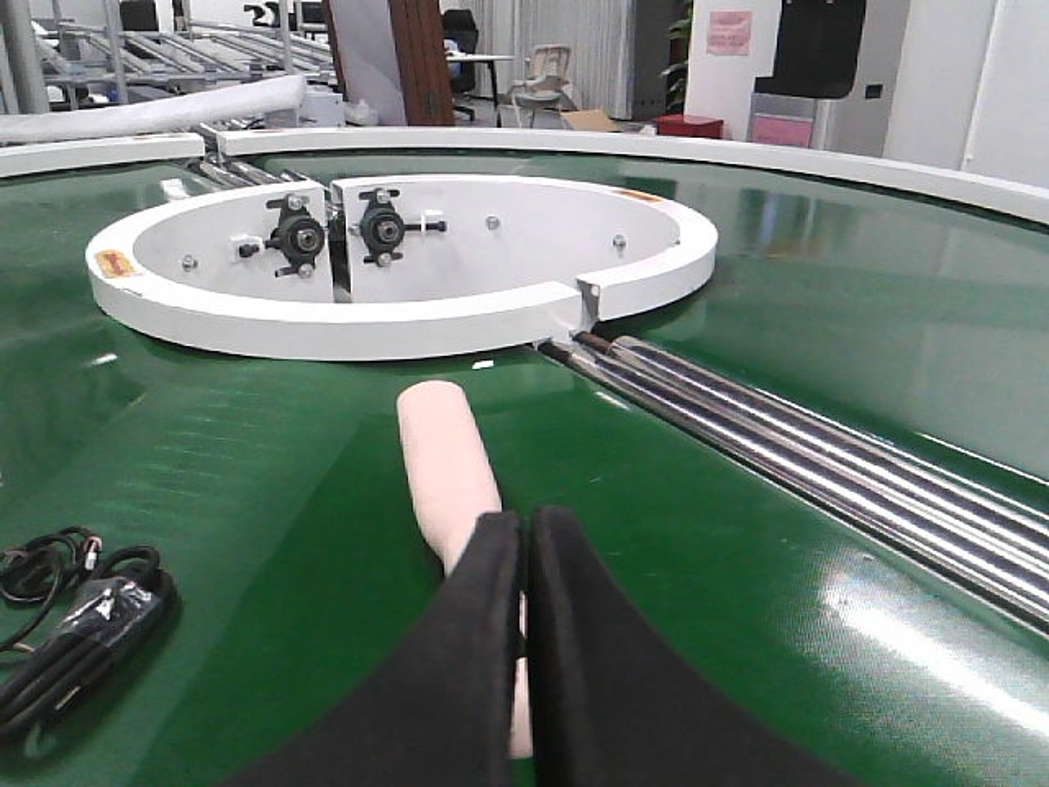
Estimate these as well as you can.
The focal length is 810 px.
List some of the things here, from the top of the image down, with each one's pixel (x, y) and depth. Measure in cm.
- metal rod: [27, 72], 218.2 cm
- metal rod: [7, 86], 216.1 cm
- pink cylindrical object: [451, 481], 35.9 cm
- metal rod: [1013, 581], 39.0 cm

